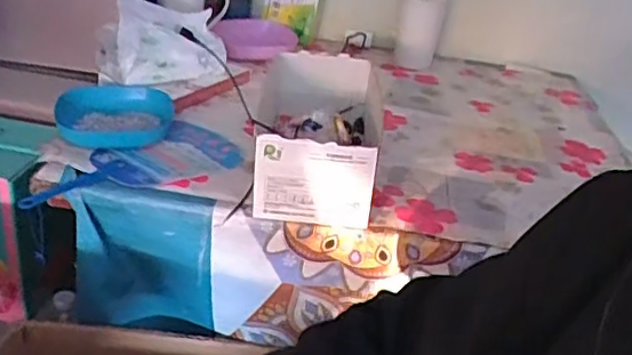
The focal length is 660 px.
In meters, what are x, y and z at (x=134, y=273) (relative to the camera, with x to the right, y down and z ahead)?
(-0.208, 0.110, 0.758)

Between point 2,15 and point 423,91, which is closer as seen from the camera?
point 2,15

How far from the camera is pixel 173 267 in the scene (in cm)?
74.5

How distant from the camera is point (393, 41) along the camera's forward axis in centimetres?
113.8

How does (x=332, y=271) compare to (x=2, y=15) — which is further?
(x=2, y=15)

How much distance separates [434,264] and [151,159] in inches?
13.15

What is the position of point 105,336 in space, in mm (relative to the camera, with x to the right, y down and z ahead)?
(-247, 187, 778)

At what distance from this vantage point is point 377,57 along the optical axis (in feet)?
3.671

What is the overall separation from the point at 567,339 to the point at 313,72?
652 mm

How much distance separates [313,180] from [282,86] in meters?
0.267

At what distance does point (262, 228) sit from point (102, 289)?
22.4 cm

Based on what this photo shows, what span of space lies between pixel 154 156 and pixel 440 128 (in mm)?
396

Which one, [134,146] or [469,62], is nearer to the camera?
[134,146]

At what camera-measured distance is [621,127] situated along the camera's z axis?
120.9 cm

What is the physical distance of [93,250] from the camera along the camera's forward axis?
73.4 cm

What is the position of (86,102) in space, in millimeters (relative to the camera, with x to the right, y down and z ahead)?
(-281, -92, 810)

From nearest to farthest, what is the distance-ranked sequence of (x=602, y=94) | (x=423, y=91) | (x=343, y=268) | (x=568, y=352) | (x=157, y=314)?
1. (x=568, y=352)
2. (x=343, y=268)
3. (x=157, y=314)
4. (x=423, y=91)
5. (x=602, y=94)

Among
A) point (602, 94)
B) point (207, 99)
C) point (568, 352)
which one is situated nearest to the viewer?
point (568, 352)

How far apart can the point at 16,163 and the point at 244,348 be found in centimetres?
38.3

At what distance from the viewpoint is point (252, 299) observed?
2.451 ft

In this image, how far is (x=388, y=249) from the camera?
69.3 cm

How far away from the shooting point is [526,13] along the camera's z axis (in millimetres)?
990

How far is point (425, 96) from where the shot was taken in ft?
3.356
